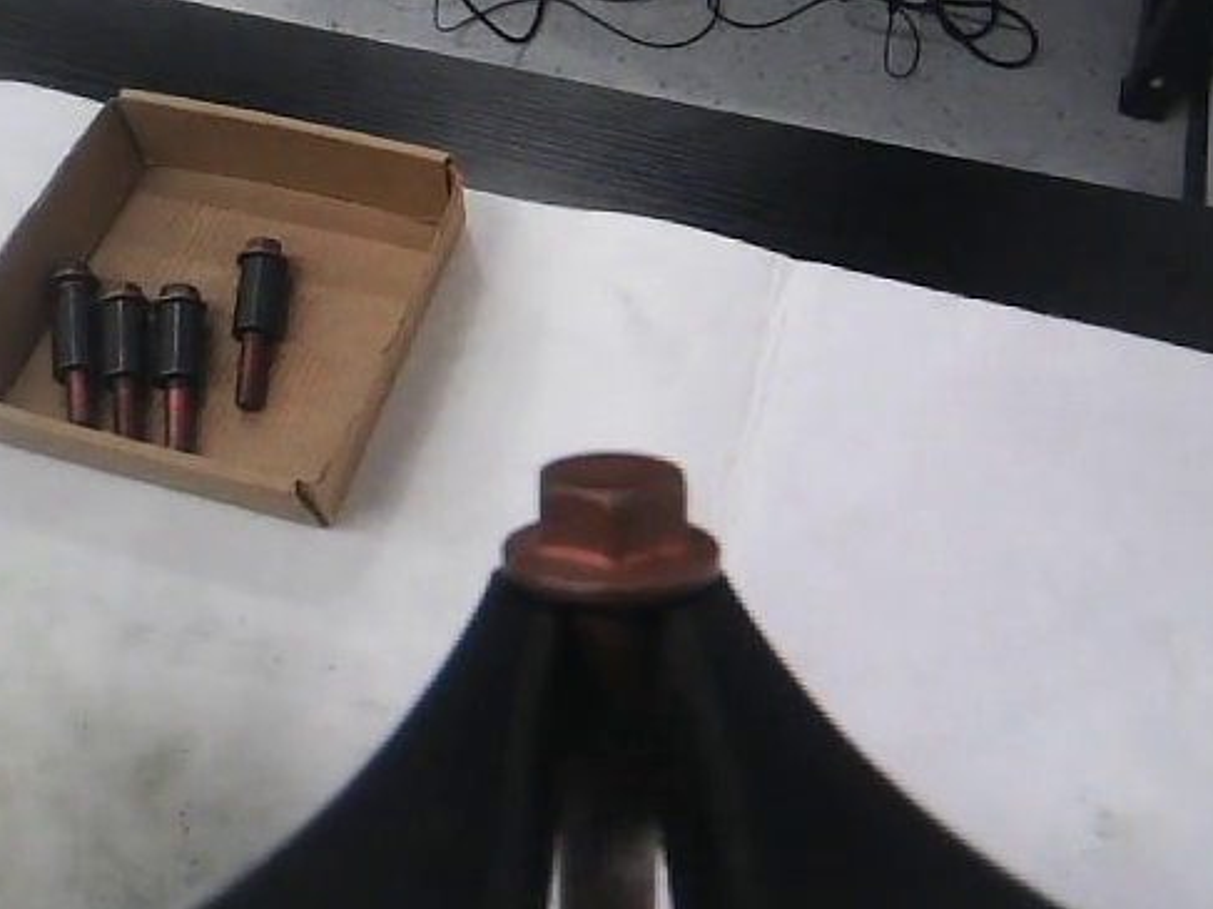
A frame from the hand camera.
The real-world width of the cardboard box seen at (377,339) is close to 167 mm.
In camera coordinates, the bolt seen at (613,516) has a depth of 107 mm.
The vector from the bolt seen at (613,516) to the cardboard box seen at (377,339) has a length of 405 mm.
